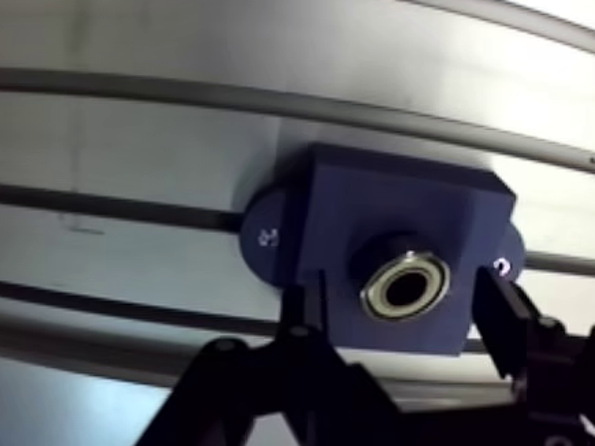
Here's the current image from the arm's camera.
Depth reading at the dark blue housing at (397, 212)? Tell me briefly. 18.1cm from the camera.
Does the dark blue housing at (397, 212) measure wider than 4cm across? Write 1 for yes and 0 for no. 1
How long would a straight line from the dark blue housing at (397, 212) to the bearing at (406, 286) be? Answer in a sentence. They're about 2.7cm apart.
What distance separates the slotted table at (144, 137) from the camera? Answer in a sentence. The depth is 18.9cm.
